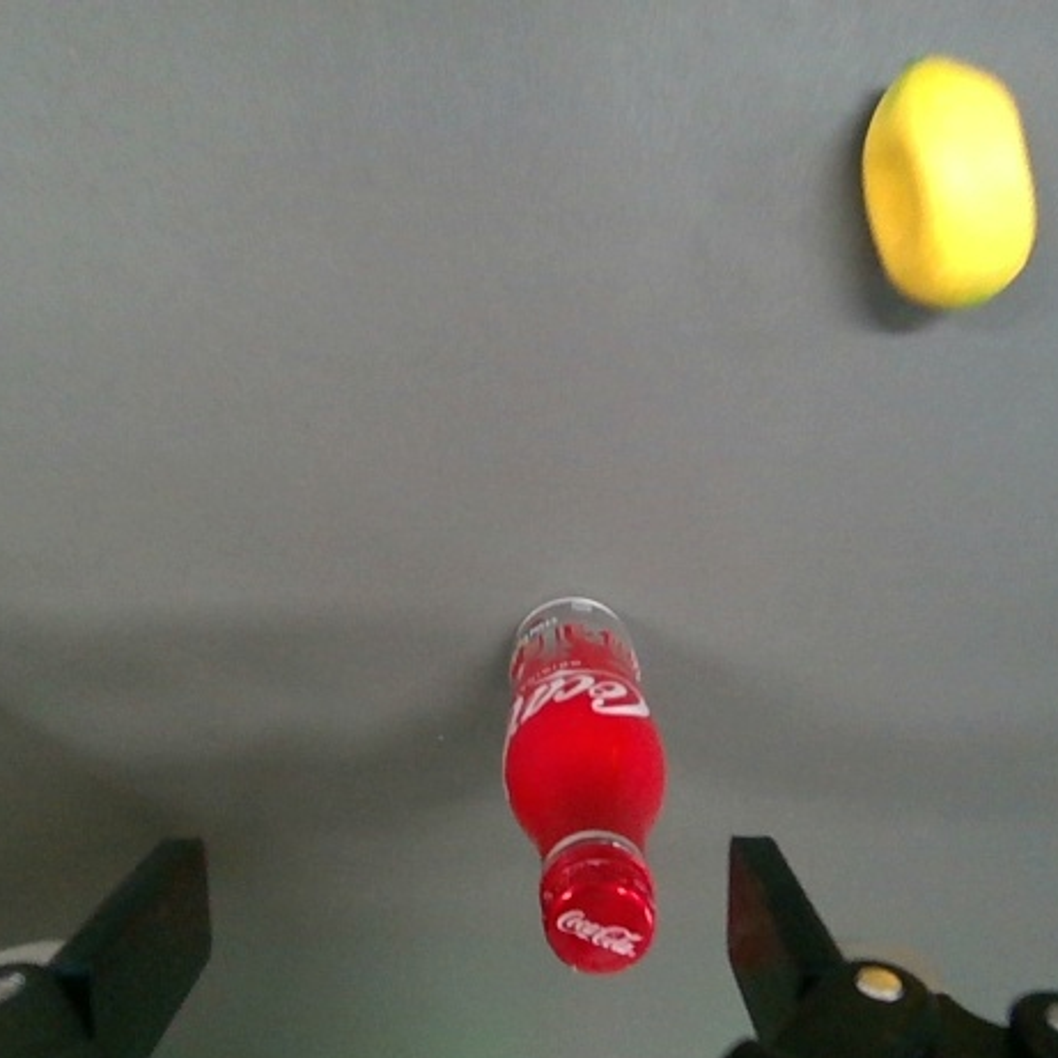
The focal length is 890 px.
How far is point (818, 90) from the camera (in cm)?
33.1
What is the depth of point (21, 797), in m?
0.402
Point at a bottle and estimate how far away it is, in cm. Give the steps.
Position in the image: (581, 756)
Edge pixels: (506, 786), (664, 786)
Apparent span = 664 − 506 = 158 px
Real span ≈ 4.6 cm
Depth = focal length × real span ÷ apparent span = 890 × 4.6 ÷ 158 = 25.9 cm
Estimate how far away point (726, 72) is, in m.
0.330
